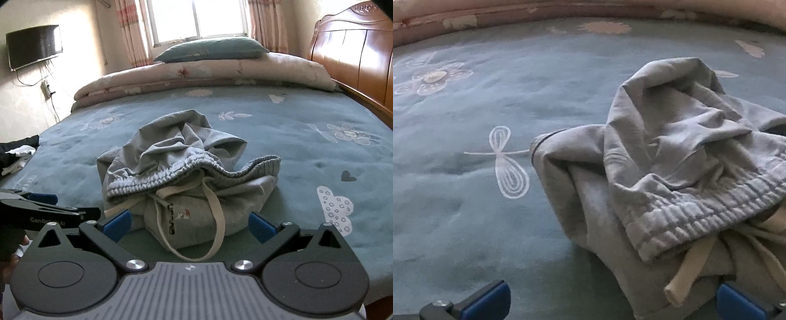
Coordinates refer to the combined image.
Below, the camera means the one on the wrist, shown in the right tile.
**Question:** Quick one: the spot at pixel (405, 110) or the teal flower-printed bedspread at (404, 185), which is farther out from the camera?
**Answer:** the spot at pixel (405, 110)

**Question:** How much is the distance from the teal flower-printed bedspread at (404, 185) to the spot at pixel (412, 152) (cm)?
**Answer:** 6.4 centimeters

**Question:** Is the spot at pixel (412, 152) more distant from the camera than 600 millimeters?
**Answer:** no

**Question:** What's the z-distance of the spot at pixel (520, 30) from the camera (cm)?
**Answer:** 84.6 centimeters

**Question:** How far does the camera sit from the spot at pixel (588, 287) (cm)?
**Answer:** 22.0 centimeters

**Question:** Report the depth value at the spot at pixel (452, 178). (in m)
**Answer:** 0.325 meters

